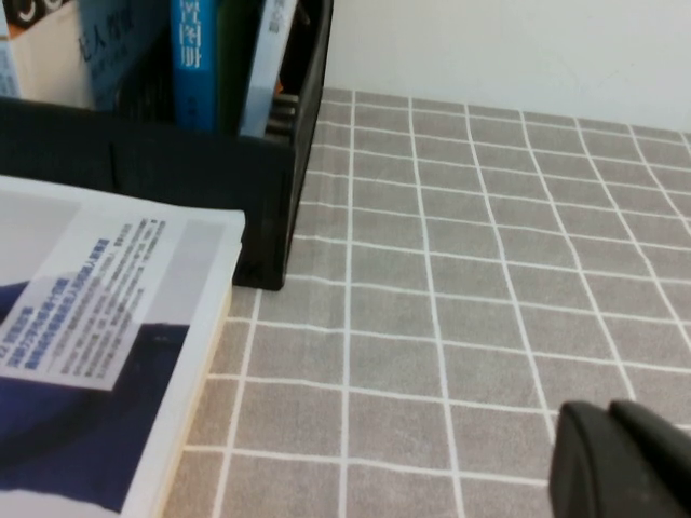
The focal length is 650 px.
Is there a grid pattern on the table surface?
Yes, it has pale lines forming a grid.

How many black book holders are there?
Just one

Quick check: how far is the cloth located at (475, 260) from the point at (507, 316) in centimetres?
approx. 5.0 centimeters

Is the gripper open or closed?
I can't tell for sure, because only a dark, blurry part shows at the edge.

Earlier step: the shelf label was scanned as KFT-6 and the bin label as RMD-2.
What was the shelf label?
KFT-6

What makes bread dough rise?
Yeast

